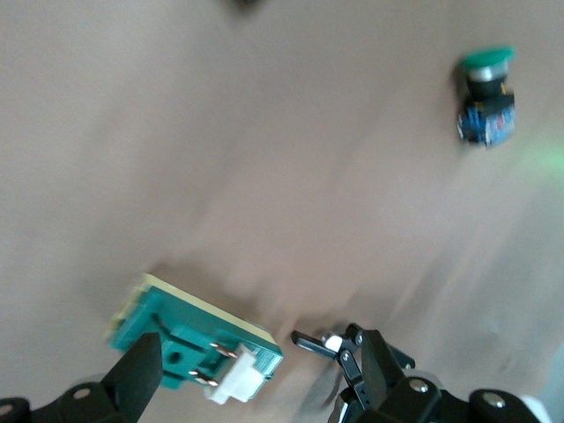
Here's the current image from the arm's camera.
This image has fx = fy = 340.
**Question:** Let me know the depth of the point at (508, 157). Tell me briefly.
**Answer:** The point at (508, 157) sits about 356 mm away.

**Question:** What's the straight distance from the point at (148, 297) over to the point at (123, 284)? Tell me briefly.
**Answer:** About 28 mm apart.

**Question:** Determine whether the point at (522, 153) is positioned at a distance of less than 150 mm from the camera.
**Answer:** Nope

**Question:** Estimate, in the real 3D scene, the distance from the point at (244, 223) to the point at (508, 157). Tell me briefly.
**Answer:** About 294 mm, straight-line.

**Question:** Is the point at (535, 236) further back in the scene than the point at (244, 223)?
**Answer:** Yep

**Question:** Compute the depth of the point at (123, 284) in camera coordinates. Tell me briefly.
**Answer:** Looks like 223 mm.

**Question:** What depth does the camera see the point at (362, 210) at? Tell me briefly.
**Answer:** Close to 292 mm.

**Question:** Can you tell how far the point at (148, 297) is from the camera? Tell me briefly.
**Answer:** Close to 207 mm.

